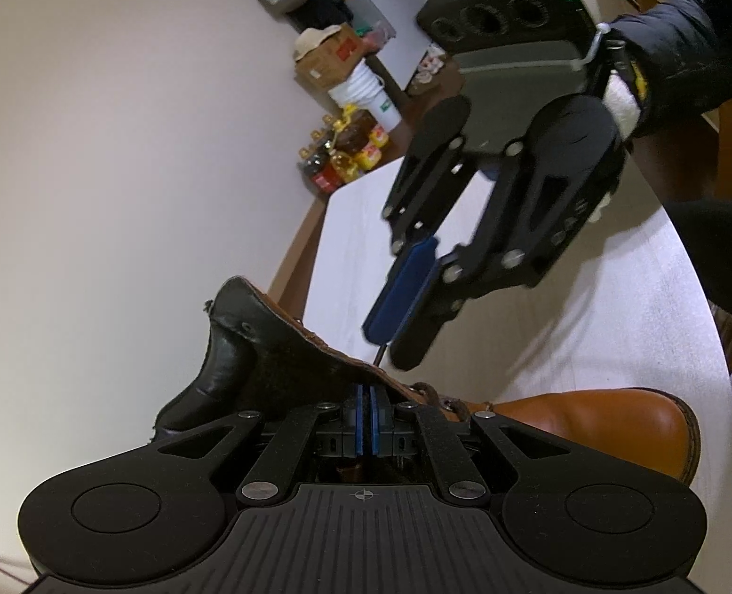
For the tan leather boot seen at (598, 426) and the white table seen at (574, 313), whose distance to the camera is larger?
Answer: The white table.
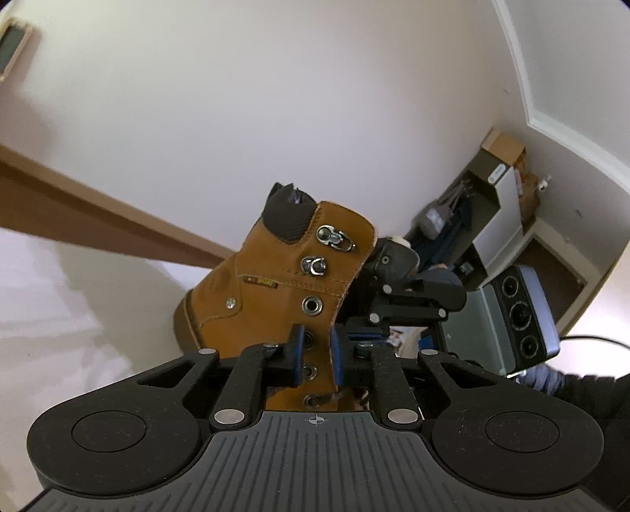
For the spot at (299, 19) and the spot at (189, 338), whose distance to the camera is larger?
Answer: The spot at (299, 19).
